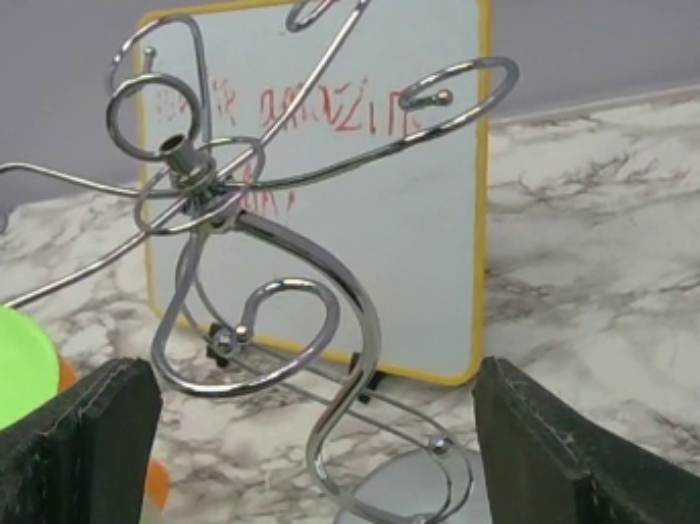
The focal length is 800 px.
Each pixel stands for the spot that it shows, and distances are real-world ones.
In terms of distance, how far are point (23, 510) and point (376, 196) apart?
1.665ft

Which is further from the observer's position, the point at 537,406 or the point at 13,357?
the point at 13,357

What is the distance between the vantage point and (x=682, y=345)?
1.826 ft

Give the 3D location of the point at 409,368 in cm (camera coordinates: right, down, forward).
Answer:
(4.4, 7.8, 59.2)

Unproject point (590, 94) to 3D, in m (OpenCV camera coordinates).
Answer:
(0.236, -0.164, 0.788)

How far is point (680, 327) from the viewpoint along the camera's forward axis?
567 mm

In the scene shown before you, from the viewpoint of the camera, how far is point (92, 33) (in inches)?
33.84

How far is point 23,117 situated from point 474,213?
2.187ft

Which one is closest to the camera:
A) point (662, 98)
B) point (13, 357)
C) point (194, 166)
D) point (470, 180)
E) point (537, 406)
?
point (537, 406)

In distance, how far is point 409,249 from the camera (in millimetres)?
577

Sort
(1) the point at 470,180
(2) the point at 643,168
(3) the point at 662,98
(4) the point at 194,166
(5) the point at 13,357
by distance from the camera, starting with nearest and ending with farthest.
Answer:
1. (5) the point at 13,357
2. (4) the point at 194,166
3. (1) the point at 470,180
4. (2) the point at 643,168
5. (3) the point at 662,98

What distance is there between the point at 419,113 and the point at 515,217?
19.5cm

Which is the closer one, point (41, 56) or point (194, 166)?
point (194, 166)

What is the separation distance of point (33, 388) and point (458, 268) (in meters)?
0.360

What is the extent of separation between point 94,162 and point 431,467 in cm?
66.1

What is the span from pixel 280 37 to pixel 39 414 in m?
0.541

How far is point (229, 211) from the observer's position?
0.297m

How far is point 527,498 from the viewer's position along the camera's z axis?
105 mm

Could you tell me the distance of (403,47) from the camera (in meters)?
0.554

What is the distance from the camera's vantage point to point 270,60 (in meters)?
0.627

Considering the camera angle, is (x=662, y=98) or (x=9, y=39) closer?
(x=662, y=98)

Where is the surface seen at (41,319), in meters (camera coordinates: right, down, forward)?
(-0.338, 0.063, 0.871)

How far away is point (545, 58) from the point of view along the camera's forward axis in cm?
77.2
